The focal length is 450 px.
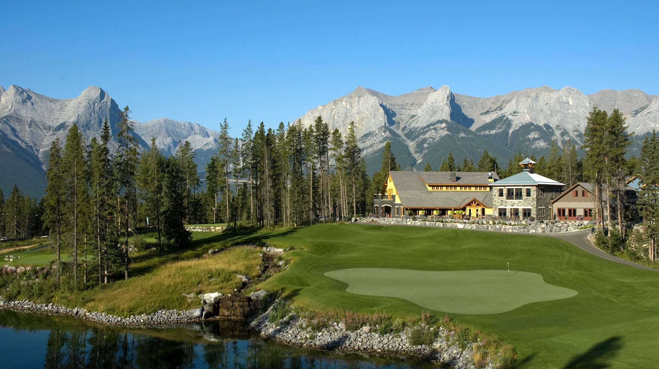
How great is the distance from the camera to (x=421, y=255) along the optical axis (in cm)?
4058

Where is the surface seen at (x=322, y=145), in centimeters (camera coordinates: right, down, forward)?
(-104, -594, 6914)

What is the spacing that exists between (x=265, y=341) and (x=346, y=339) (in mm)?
4738

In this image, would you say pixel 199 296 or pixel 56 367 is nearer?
pixel 56 367

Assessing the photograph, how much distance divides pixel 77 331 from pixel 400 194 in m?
53.5

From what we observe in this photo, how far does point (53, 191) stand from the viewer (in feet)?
126

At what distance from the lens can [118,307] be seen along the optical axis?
101 ft

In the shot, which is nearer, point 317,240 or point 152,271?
point 152,271

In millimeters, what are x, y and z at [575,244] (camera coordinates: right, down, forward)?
(24200, 5938, 44403)

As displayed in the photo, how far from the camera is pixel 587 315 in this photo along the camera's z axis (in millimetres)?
22106

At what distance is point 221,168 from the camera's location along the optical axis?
75.8 meters

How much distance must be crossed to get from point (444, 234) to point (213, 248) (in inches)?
957

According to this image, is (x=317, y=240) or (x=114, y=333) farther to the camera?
(x=317, y=240)

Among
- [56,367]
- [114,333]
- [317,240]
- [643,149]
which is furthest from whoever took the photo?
[643,149]

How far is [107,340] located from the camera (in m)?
26.0

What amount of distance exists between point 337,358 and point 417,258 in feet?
65.5

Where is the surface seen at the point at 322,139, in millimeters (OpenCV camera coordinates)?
(-1071, -6860, 68507)

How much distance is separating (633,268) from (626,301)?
1071cm

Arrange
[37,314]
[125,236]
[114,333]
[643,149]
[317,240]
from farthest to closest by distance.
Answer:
[643,149] → [317,240] → [125,236] → [37,314] → [114,333]

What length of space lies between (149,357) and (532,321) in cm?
1883

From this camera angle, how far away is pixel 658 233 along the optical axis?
4401 centimetres

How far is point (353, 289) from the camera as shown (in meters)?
28.9

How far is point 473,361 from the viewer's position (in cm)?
1871
